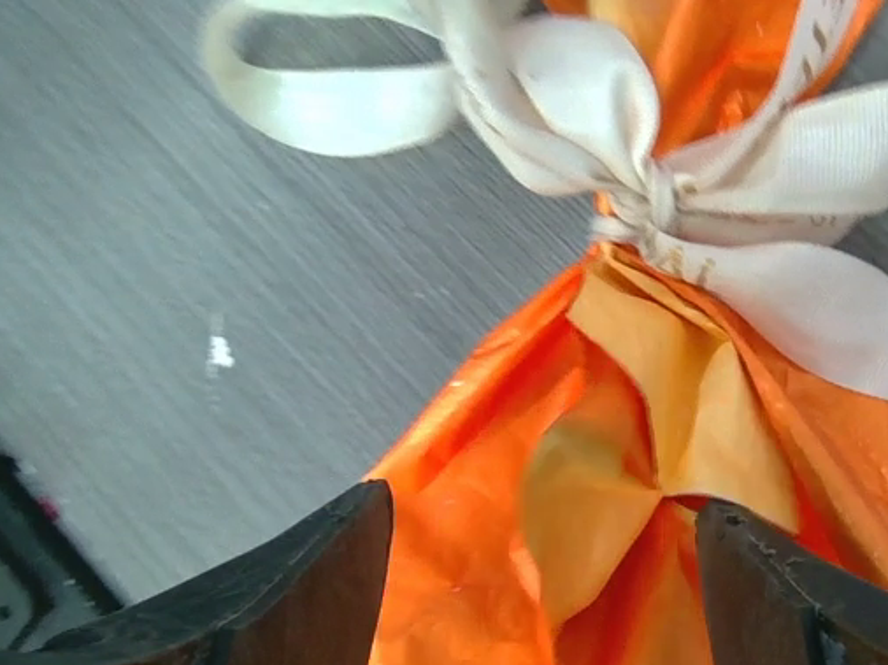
<question>How far left/right must the TCP travel to sit in line with the cream ribbon? Reply in plain English.</question>
<answer>4 cm to the right to line up with the cream ribbon.</answer>
<question>How far must the jaws travel forward to reach the level of the cream ribbon? Tell me briefly.</question>
<answer>It's 5 cm.</answer>
<question>To center the gripper on the orange paper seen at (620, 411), go left or right? Tell me briefly.</question>
<answer>From what I can see, right.</answer>
